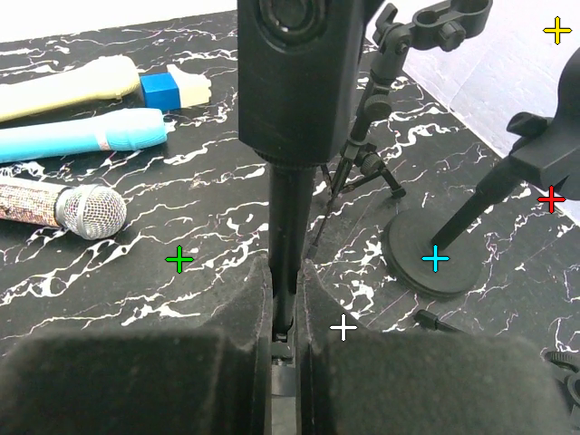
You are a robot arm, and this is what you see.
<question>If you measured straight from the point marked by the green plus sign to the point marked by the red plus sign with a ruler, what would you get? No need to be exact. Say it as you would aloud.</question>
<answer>forty-nine centimetres</answer>
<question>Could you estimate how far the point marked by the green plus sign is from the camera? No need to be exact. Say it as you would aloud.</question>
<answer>thirty-four centimetres</answer>
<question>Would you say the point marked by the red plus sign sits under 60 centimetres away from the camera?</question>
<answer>yep</answer>
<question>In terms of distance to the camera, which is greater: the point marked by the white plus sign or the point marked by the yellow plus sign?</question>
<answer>the point marked by the yellow plus sign</answer>
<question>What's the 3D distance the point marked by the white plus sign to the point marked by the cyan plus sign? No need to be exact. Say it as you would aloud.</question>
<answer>thirty-two centimetres</answer>
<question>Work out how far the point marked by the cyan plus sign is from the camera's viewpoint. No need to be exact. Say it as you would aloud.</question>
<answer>thirty-seven centimetres</answer>
